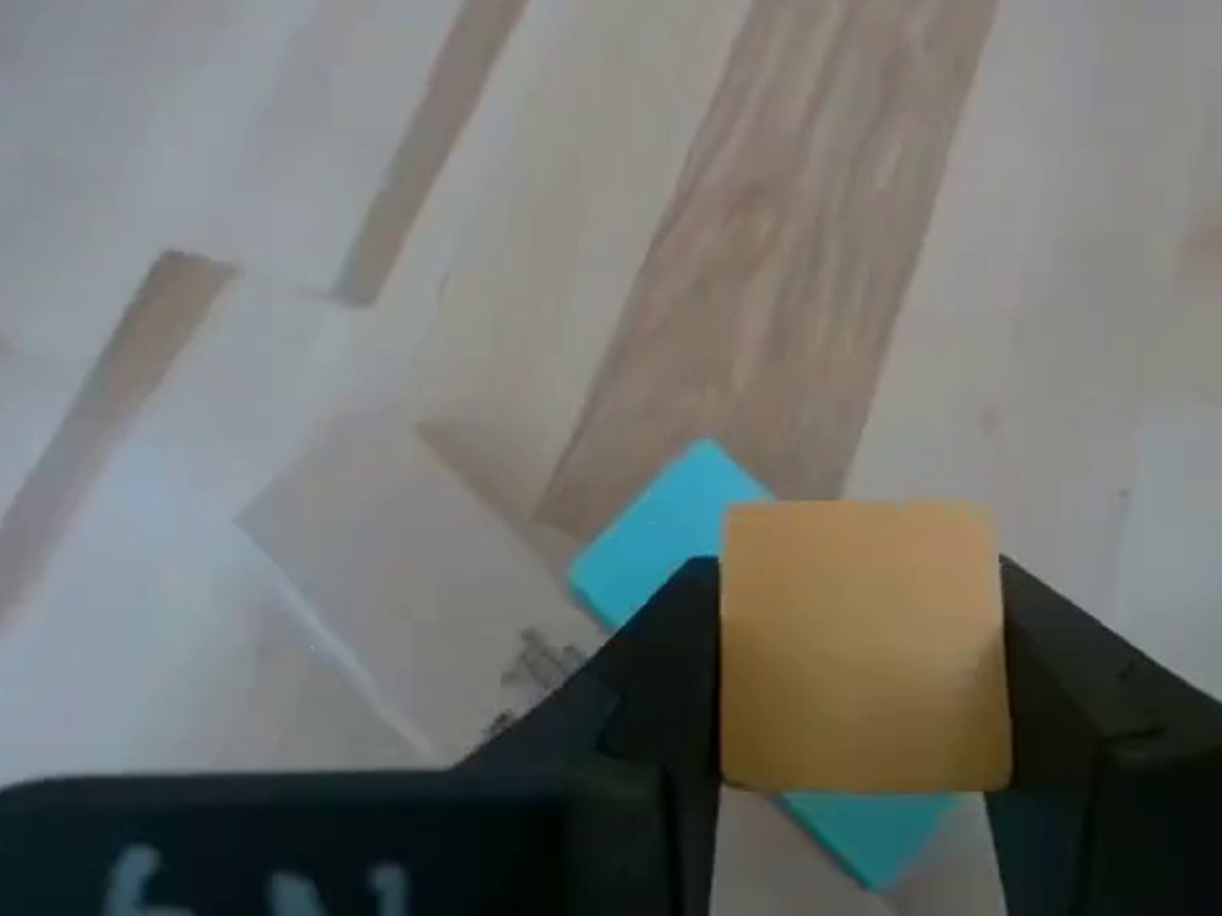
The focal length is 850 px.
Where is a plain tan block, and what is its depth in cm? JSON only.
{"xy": [865, 709], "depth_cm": 8.2}
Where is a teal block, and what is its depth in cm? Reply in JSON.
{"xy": [870, 829], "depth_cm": 11.1}
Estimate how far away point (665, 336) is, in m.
0.151
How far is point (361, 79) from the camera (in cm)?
17.1
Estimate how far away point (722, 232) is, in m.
0.157
